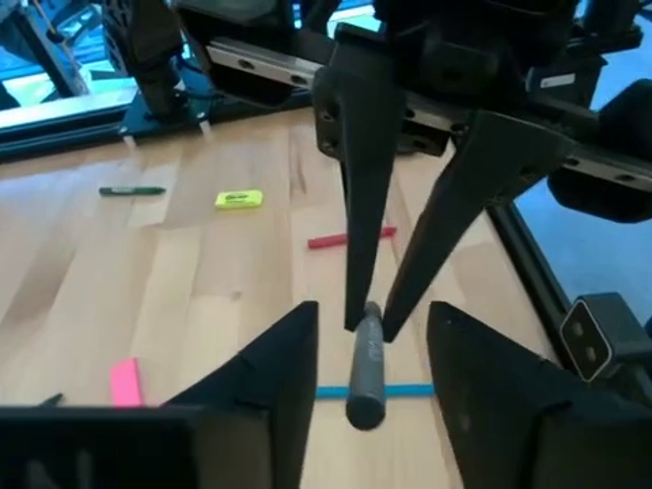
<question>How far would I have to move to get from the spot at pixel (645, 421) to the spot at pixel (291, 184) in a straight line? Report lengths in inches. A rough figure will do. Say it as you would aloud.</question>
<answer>nineteen inches</answer>
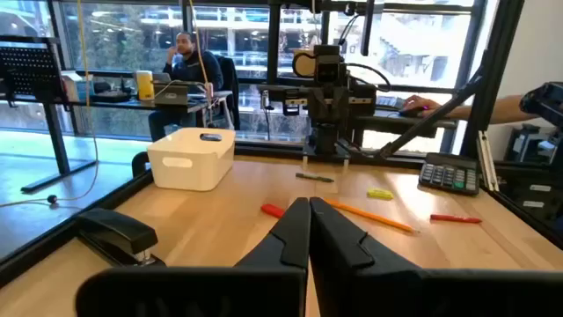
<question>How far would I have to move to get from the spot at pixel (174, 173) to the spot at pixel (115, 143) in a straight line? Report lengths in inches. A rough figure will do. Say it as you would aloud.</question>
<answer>one hundred forty-three inches</answer>
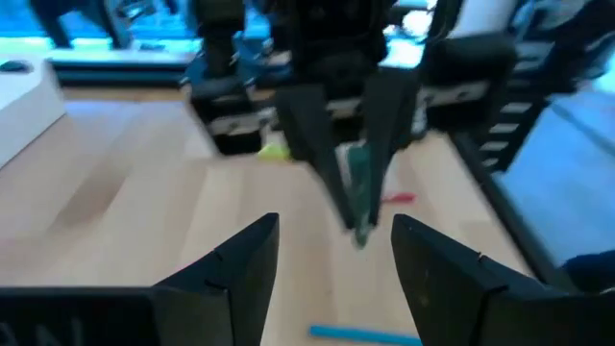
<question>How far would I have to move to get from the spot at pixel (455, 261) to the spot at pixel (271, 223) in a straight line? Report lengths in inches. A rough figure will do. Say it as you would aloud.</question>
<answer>two inches</answer>
